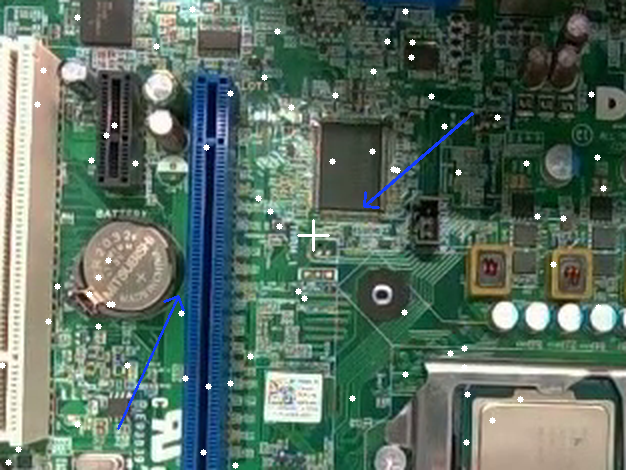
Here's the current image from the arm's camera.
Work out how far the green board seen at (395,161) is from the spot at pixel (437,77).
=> 22 millimeters
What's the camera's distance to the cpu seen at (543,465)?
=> 168 millimeters
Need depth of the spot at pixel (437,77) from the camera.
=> 188 millimeters
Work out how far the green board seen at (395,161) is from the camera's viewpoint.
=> 186 millimeters
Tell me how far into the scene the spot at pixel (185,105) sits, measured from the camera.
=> 188 millimeters
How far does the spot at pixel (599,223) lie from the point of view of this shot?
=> 179 millimeters
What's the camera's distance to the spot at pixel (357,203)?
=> 185 millimeters
